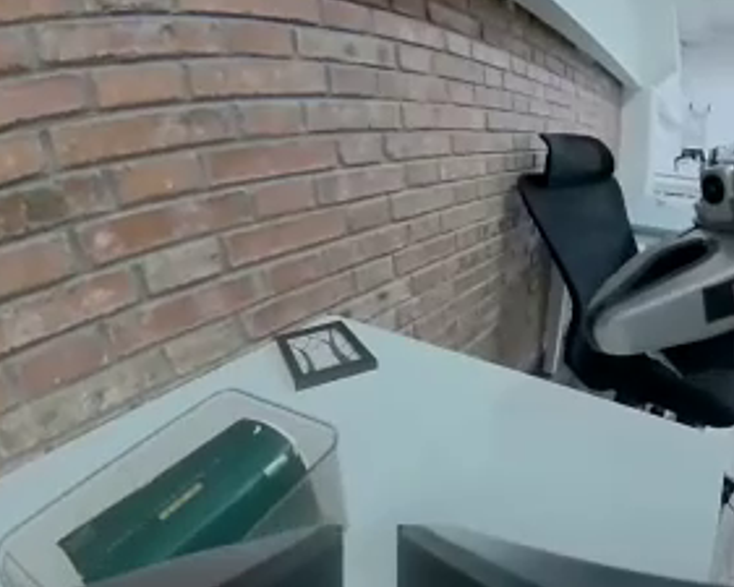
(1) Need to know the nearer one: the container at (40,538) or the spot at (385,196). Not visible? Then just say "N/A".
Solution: The closer one is the container at (40,538).
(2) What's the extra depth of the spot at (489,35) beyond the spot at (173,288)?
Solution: That's about 473 mm.
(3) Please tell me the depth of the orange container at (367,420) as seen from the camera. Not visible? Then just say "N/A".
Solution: N/A
